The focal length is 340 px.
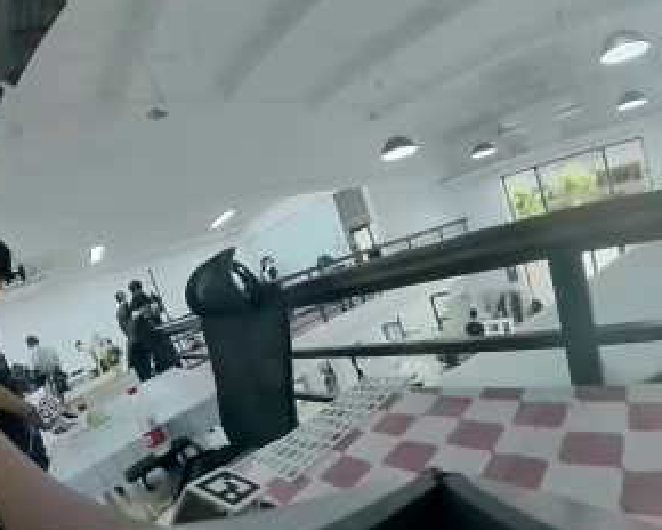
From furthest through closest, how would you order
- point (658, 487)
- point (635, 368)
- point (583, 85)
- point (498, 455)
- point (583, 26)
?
point (583, 85) > point (583, 26) > point (635, 368) > point (498, 455) > point (658, 487)

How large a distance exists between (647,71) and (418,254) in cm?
628.8

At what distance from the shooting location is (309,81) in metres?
4.68

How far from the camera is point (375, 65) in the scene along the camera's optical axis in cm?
451.4

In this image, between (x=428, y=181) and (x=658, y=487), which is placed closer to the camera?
(x=658, y=487)

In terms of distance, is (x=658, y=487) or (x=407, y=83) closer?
(x=658, y=487)

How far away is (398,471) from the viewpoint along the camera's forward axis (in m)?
0.47

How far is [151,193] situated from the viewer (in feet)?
16.33

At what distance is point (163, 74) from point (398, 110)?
136.06 inches

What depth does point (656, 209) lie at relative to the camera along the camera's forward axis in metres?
0.36

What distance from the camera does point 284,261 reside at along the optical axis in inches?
236.10

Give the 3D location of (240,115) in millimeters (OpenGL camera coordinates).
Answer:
(-1325, 2091, -4963)

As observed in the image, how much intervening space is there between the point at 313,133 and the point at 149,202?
258.6 centimetres

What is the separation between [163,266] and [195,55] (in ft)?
10.67

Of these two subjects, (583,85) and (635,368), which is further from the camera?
(583,85)

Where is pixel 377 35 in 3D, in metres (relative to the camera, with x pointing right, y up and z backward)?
(0.423, 2.865, -4.013)

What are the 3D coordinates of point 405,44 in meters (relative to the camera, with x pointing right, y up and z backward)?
(0.793, 2.872, -4.131)

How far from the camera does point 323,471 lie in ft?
1.81

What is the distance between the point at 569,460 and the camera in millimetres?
318

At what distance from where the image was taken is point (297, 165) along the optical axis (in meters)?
5.52

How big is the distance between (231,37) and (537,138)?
514.1 cm

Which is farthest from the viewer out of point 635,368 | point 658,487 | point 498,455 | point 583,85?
point 583,85

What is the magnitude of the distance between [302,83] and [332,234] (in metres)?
2.39
